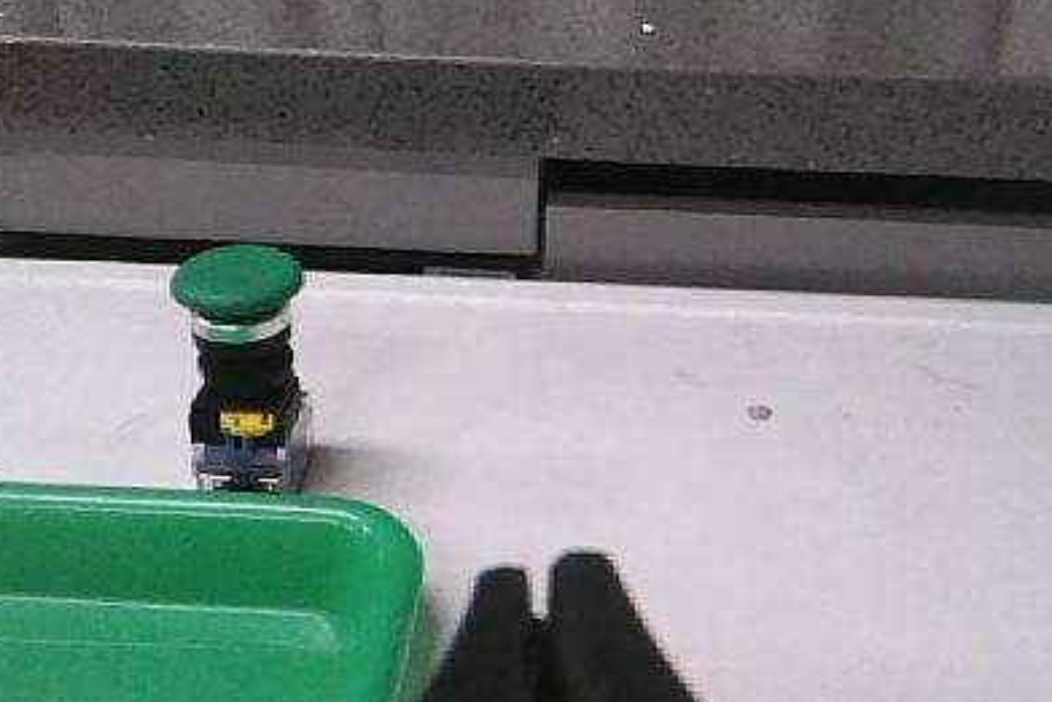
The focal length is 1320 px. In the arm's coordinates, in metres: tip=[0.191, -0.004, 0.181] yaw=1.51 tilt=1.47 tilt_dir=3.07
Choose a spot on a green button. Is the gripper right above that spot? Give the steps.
Green button: pixel (238, 283)
Spot straight below the gripper: below the picture
Gap right in the picture ≈ -0.088 m
Gap up in the picture ≈ 0.257 m
Picture right, in the arm's axes = (cos(yaw), sin(yaw)) = (cos(1.51), sin(1.51)) = (0.061, 0.998)
Picture up, in the arm's axes = (-sin(yaw), cos(yaw)) = (-0.998, 0.061)
Move = gap right × picture right + gap up × picture up = -0.088 × (0.061, 0.998) + 0.257 × (-0.998, 0.061) = (-0.262, -0.072) m
Target = tip + move = (0.191, -0.004) + (-0.262, -0.072) = (-0.071, -0.076) m
Distance to move = √((-0.262)² + (-0.072)²) = 0.272 m
Lined up (within 0.02 m)? 0.272 ≥ 0.02, so no
